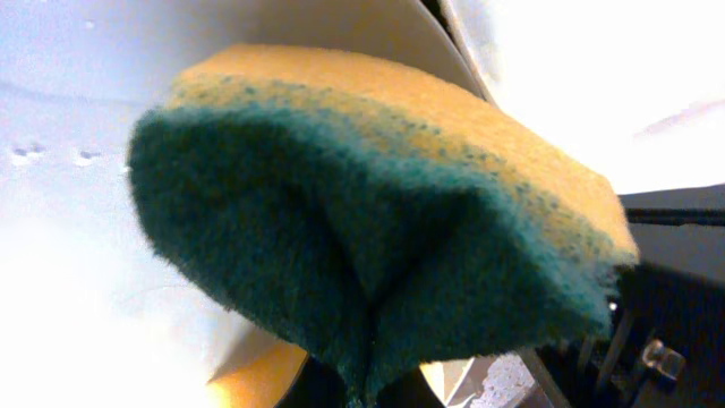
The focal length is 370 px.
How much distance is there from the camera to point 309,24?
8.6cm

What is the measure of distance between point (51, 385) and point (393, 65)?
121 millimetres

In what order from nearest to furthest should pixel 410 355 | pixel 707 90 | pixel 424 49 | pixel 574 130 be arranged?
pixel 410 355
pixel 424 49
pixel 574 130
pixel 707 90

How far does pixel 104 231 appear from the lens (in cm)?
8.3

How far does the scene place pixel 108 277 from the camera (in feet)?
0.287

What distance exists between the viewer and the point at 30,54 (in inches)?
2.62

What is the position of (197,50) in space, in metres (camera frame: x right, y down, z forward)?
(-0.036, -0.033, 0.078)

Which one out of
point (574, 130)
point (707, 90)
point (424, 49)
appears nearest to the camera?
point (424, 49)

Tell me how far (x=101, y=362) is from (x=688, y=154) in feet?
0.825

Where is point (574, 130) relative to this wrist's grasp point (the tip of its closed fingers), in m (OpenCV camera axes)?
(0.079, -0.061, 0.041)

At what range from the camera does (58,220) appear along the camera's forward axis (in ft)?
0.257

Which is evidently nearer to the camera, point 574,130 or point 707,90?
point 574,130

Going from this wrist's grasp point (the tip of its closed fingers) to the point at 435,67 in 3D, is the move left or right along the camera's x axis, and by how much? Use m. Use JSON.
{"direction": "right", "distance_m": 0.021}

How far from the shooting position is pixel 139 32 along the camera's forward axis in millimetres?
72

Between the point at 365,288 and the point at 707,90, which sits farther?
the point at 707,90

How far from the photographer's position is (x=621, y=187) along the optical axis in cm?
16.6

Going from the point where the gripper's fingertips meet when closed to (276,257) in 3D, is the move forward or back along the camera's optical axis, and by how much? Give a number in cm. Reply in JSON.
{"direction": "back", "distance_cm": 2.1}

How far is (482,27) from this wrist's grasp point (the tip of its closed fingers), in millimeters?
90

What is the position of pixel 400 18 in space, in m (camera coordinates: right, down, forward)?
(0.009, -0.048, 0.095)

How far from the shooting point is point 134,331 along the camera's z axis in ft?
0.316

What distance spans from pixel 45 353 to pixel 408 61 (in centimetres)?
11.8

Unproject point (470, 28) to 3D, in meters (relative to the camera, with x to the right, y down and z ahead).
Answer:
(0.029, -0.049, 0.102)

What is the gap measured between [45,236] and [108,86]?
0.035m

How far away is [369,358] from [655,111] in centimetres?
16.1

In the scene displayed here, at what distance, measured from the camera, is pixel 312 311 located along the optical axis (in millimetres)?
76

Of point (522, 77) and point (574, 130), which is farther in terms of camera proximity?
point (574, 130)
